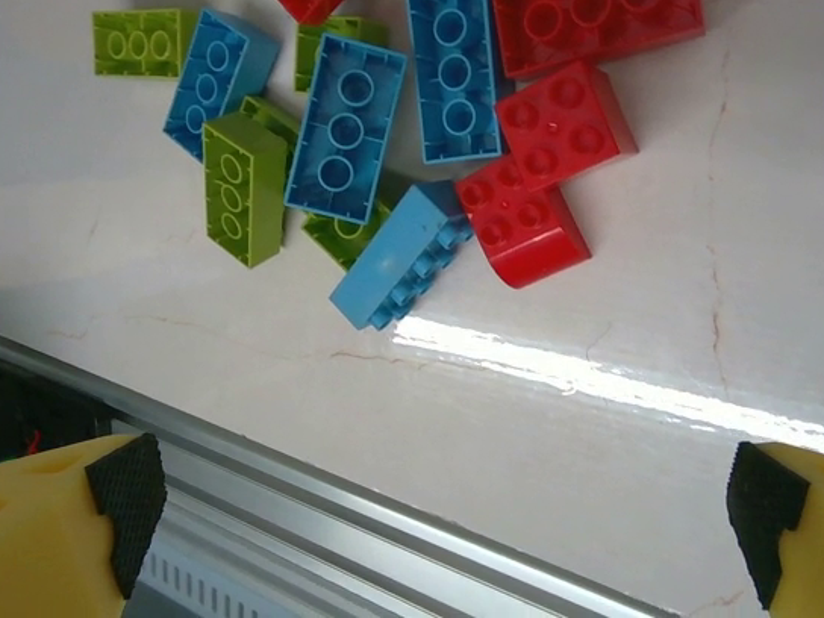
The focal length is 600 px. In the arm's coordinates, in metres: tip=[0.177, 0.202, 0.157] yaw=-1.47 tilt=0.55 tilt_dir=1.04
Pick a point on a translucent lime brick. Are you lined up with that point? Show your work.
Translucent lime brick: at (143, 43)
Where the gripper would land: (617, 290)
Error right in the image ≈ -0.233 m
Error up in the image ≈ 0.107 m
Image right, in the arm's axes = (cos(yaw), sin(yaw)) = (cos(-1.47), sin(-1.47)) = (0.101, -0.995)
Image up, in the arm's axes = (-sin(yaw), cos(yaw)) = (0.995, 0.101)
Move = error right × image right + error up × image up = -0.233 × (0.101, -0.995) + 0.107 × (0.995, 0.101) = (0.083, 0.243) m
New position = tip + move = (0.177, 0.202) + (0.083, 0.243) = (0.260, 0.445) m
Length of the move = √(0.083² + 0.243²) = 0.257 m
Lined up (within 0.02 m)? 0.257 ≥ 0.02, so no
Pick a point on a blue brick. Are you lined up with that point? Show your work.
Blue brick: at (358, 79)
Where the gripper would land: (617, 290)
Error right in the image ≈ -0.091 m
Error up in the image ≈ 0.078 m
Image right, in the arm's axes = (cos(yaw), sin(yaw)) = (cos(-1.47), sin(-1.47)) = (0.101, -0.995)
Image up, in the arm's axes = (-sin(yaw), cos(yaw)) = (0.995, 0.101)
Move = error right × image right + error up × image up = -0.091 × (0.101, -0.995) + 0.078 × (0.995, 0.101) = (0.068, 0.098) m
New position = tip + move = (0.177, 0.202) + (0.068, 0.098) = (0.245, 0.300) m
Length of the move = √(0.068² + 0.098²) = 0.119 m
Lined up (within 0.02 m)? 0.119 ≥ 0.02, so no
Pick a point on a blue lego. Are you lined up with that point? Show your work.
Blue lego: at (230, 61)
Where the gripper would land: (617, 290)
Error right in the image ≈ -0.168 m
Error up in the image ≈ 0.092 m
Image right, in the arm's axes = (cos(yaw), sin(yaw)) = (cos(-1.47), sin(-1.47)) = (0.101, -0.995)
Image up, in the arm's axes = (-sin(yaw), cos(yaw)) = (0.995, 0.101)
Move = error right × image right + error up × image up = -0.168 × (0.101, -0.995) + 0.092 × (0.995, 0.101) = (0.075, 0.176) m
New position = tip + move = (0.177, 0.202) + (0.075, 0.176) = (0.252, 0.378) m
Length of the move = √(0.075² + 0.176²) = 0.191 m
Lined up (within 0.02 m)? 0.191 ≥ 0.02, so no
